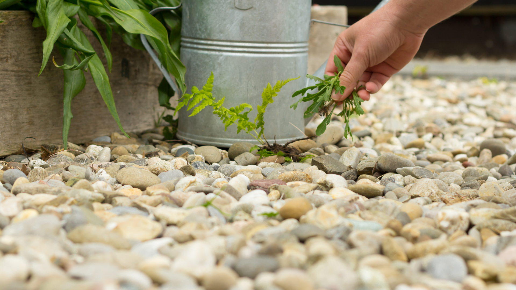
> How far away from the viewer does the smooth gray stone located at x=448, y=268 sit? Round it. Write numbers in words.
Fifty-eight centimetres.
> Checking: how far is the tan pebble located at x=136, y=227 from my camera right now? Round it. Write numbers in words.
Sixty-three centimetres.
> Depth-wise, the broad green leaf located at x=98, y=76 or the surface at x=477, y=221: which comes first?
The surface at x=477, y=221.
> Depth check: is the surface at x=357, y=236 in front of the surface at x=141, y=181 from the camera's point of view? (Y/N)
Y.
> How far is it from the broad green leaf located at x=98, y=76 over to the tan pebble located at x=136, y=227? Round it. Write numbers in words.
Thirty-one centimetres.
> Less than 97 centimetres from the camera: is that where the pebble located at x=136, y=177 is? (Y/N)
Y.
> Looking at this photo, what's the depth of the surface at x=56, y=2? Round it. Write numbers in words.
Eighty-five centimetres.
